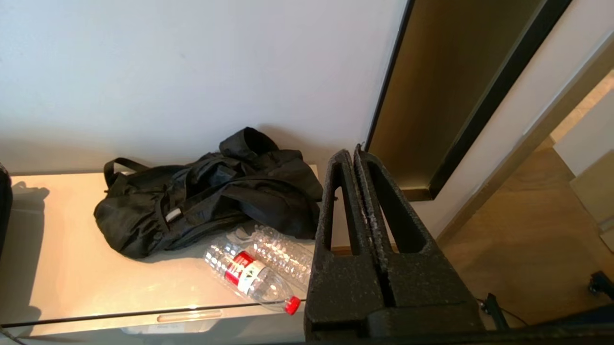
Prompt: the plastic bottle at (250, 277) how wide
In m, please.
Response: ~0.068 m

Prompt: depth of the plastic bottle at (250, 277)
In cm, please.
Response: ~57.7 cm

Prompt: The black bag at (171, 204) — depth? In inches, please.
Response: ~25.1 in

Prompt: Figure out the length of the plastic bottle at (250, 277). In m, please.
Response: ~0.213 m

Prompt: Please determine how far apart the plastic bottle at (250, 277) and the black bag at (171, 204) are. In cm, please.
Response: ~22.7 cm

